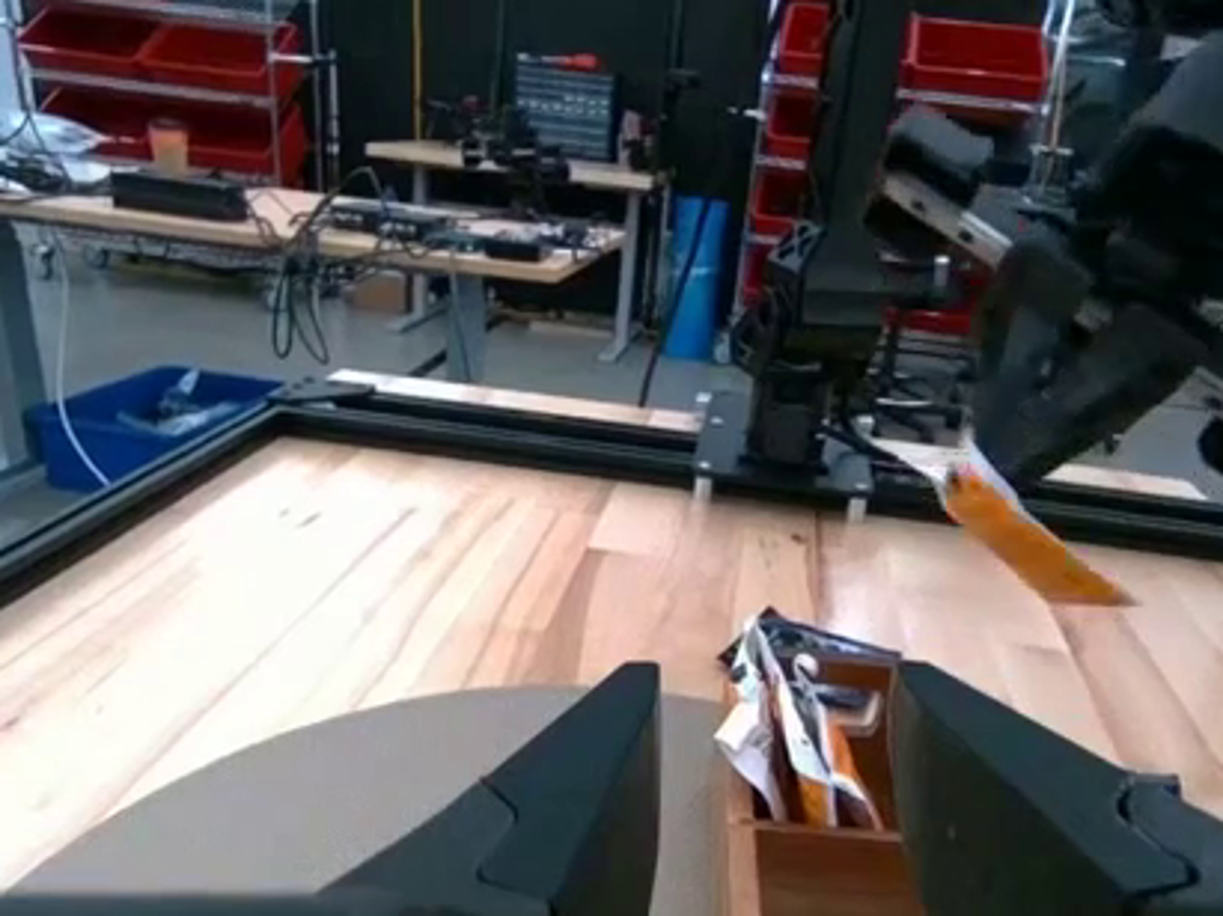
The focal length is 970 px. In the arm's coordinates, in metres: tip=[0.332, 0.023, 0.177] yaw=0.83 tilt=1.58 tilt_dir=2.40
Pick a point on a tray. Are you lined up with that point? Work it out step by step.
Tray: pixel (840, 881)
Spot straight below the gripper: below the image
Gap right in the image: about 0.050 m
Gap up in the image: about 0.148 m
Image right, in the arm's axes = (cos(yaw), sin(yaw)) = (cos(0.83), sin(0.83)) = (0.675, 0.738)
Image up, in the arm's axes = (-sin(yaw), cos(yaw)) = (-0.738, 0.675)
Move = gap right * image right + gap up * image up = 0.050 * (0.675, 0.738) + 0.148 * (-0.738, 0.675) = (-0.075, 0.137) m
Goal = tip + move = (0.332, 0.023) + (-0.075, 0.137) = (0.257, 0.160) m
Distance to move = sqrt((-0.075)^2 + 0.137^2) = 0.156 m
Lined up (within 0.02 m)? 0.156 >= 0.02, so no
